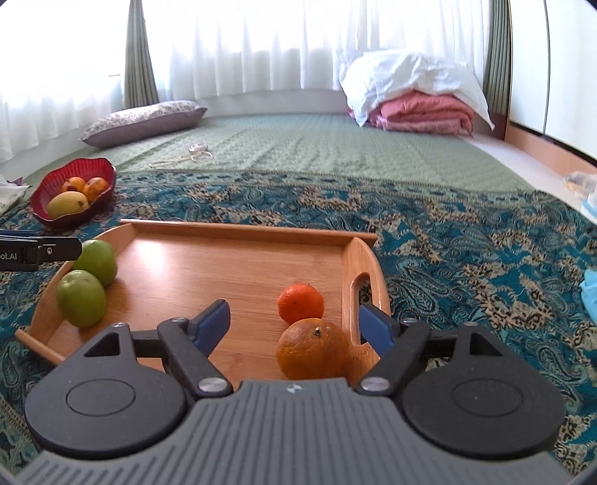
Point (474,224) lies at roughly 0.395 m from the camera.
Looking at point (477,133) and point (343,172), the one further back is point (477,133).
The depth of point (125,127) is 1.102 m.
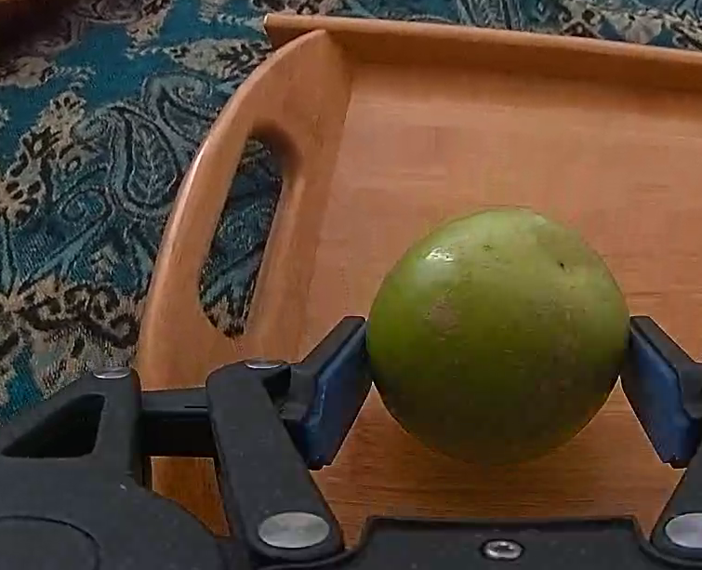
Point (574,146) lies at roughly 0.257 m from the camera.
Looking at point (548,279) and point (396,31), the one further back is point (396,31).
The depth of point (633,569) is 0.057 m.
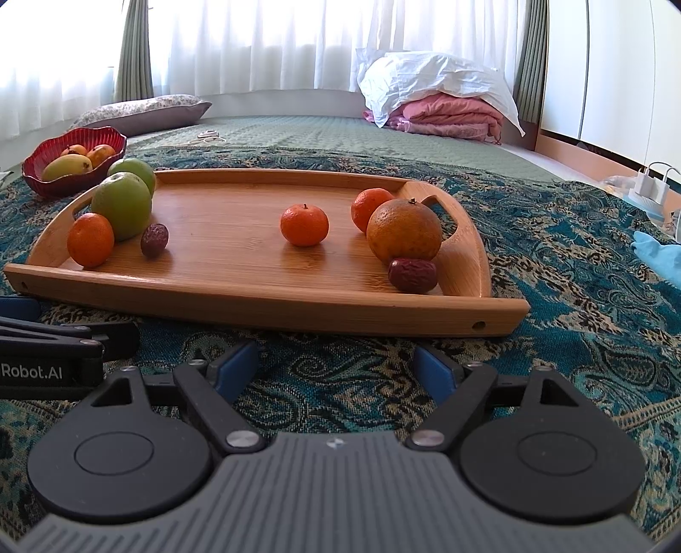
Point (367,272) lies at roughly 0.213 m from the camera.
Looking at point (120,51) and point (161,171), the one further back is point (120,51).
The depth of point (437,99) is 1.156 m.
